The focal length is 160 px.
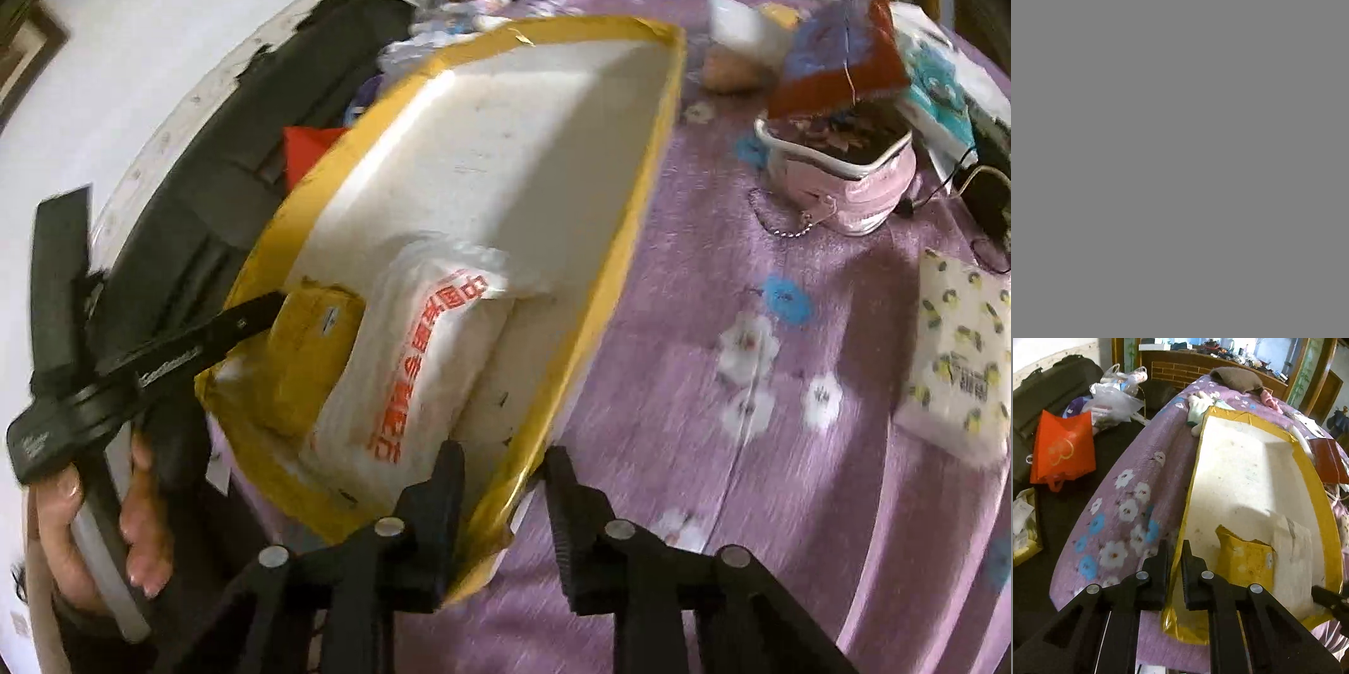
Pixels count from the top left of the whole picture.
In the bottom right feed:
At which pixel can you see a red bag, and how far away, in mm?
(1063, 449), 415 mm

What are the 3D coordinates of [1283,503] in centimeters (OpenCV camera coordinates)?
(12.8, -0.4, 17.0)

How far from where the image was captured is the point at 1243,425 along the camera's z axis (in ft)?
0.722

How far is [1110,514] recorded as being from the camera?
5.19 inches

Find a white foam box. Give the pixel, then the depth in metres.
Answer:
(1239, 467), 0.188 metres

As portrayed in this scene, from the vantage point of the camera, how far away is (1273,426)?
20.6cm

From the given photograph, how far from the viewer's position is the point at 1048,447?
1.298ft

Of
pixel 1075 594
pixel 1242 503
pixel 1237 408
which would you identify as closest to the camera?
pixel 1075 594

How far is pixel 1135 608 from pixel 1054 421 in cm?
66.8

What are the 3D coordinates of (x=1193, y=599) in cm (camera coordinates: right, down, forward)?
(0.6, 4.3, 6.4)

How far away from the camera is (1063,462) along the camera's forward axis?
1.392 ft

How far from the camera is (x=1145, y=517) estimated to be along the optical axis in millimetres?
140

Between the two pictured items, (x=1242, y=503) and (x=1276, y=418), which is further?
(x=1276, y=418)

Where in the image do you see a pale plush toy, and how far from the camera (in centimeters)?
[1200, 408], 25.5 centimeters

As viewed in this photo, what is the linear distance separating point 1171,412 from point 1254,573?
0.843ft

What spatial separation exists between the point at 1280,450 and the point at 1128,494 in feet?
0.827

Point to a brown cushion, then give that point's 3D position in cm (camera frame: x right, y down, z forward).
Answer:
[1236, 376], at (20.3, -45.2, 39.7)

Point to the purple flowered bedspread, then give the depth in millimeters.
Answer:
[1128, 503], 137 millimeters

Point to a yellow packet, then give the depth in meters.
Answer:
(1247, 560), 0.105 meters

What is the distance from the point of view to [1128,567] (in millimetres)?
118

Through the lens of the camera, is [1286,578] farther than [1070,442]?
No

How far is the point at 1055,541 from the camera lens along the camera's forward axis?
394mm

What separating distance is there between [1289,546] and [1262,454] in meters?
0.150
